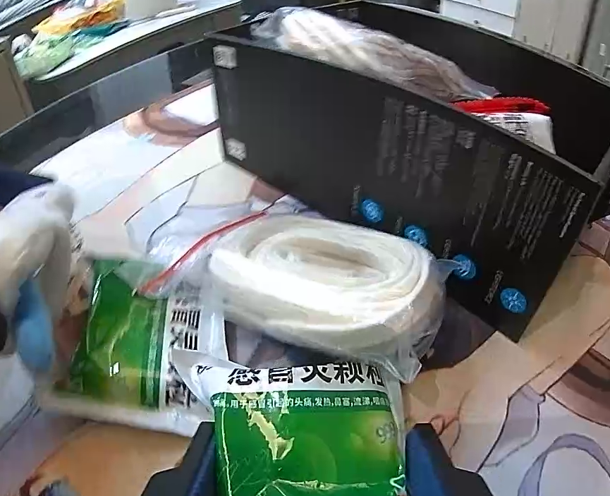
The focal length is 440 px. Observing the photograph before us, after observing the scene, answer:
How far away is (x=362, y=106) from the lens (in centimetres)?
14.3

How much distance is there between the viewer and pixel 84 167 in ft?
0.790

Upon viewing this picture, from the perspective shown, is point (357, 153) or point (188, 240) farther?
point (188, 240)

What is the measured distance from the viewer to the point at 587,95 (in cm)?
17.2

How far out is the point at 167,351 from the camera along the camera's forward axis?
0.410 feet

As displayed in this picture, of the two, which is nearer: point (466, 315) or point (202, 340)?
point (202, 340)

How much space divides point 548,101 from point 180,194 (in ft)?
0.633

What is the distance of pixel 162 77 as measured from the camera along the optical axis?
0.353 metres

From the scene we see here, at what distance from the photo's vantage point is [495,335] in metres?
0.147

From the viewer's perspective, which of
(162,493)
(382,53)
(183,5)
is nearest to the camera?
(162,493)

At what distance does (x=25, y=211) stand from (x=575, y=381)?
18.9 centimetres

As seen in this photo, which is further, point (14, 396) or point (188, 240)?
point (188, 240)

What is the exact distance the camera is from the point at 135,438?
12.0 centimetres

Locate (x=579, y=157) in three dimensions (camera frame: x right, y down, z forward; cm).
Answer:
(14.0, -5.4, 19.0)

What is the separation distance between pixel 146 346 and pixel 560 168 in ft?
0.431

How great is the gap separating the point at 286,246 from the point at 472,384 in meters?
0.077

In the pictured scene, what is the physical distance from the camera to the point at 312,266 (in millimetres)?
133

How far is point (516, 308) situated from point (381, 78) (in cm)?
9.0

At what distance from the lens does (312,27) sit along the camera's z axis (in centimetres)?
15.1

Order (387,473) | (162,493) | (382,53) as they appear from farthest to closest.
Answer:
(382,53)
(387,473)
(162,493)

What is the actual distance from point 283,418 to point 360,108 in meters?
0.104

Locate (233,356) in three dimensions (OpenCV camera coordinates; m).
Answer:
(-0.022, 0.033, 0.129)

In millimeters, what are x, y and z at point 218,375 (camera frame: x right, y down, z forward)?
(-25, 35, 117)
